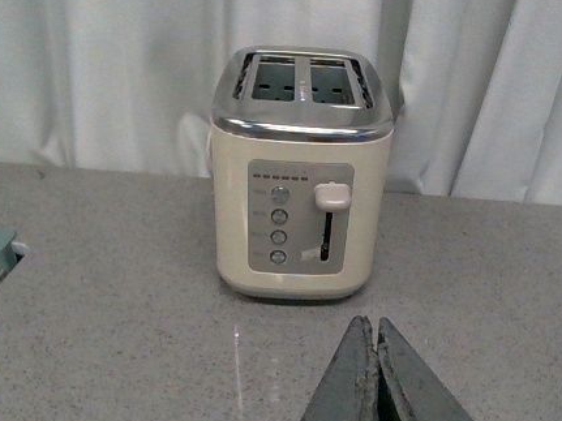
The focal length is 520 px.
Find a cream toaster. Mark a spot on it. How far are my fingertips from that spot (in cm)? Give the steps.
Where the fingertips would meet: pixel (367, 334), depth: about 10.2 cm
Cream toaster: pixel (303, 248), depth: about 45.2 cm
Ahead = object depth - fingertip depth = 45.2 - 10.2 = 35.0 cm
Right of the fingertips: about -2.1 cm
Down from the fingertips: about -1.1 cm
Total distance = sqrt(ahead^2 + right^2 + down^2) = sqrt(35.0^2 + (-2.1)^2 + (-1.1)^2) = 35.1 cm
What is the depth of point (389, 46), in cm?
61.8
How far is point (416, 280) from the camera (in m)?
0.549
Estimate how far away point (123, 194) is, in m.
0.669
